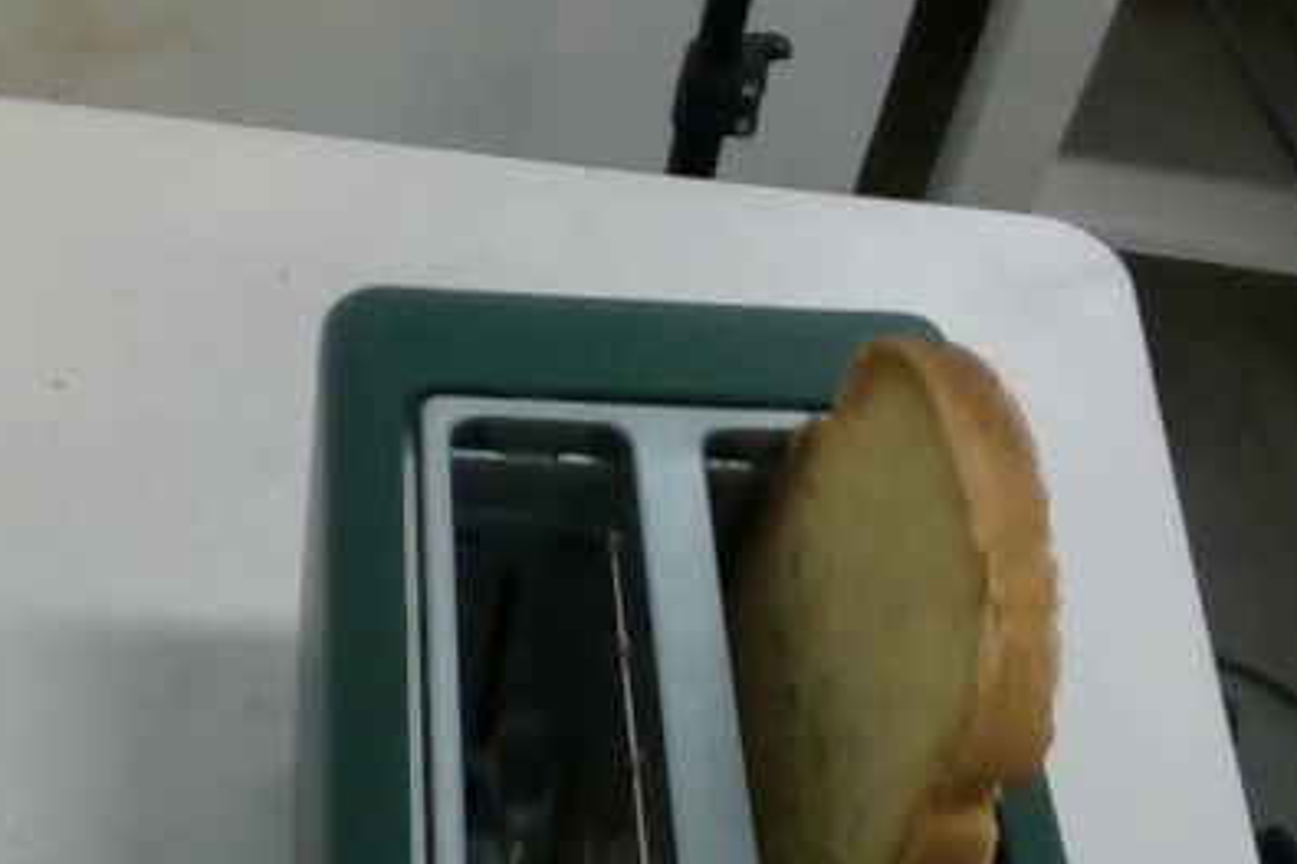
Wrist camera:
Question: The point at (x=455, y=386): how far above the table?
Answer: Its height is 168 millimetres.

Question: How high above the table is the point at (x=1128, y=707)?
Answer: It's 0 millimetres up.

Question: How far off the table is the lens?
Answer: It's 448 millimetres up.

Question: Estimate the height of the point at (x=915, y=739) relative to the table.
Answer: Its height is 187 millimetres.

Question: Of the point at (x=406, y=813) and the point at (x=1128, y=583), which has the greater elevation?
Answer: It's the point at (x=406, y=813).

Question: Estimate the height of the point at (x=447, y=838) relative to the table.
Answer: Its height is 164 millimetres.

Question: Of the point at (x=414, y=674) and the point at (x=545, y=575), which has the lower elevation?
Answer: The point at (x=545, y=575) is lower.

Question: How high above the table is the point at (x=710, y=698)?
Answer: It's 167 millimetres up.

